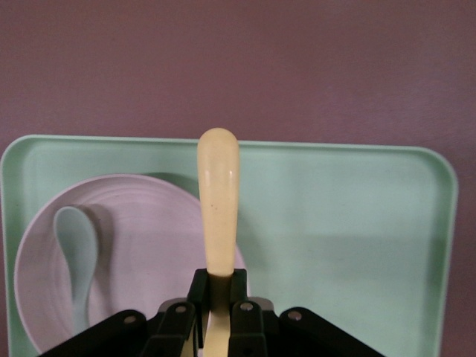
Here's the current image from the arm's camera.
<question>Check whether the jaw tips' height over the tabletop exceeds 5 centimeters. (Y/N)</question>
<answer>Y.</answer>
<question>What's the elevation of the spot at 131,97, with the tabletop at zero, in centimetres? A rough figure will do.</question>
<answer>0 centimeters.</answer>
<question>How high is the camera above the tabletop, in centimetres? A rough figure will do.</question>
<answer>24 centimeters.</answer>
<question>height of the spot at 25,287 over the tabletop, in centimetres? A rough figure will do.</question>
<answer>3 centimeters.</answer>
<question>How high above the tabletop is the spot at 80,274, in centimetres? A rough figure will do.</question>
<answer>2 centimeters.</answer>
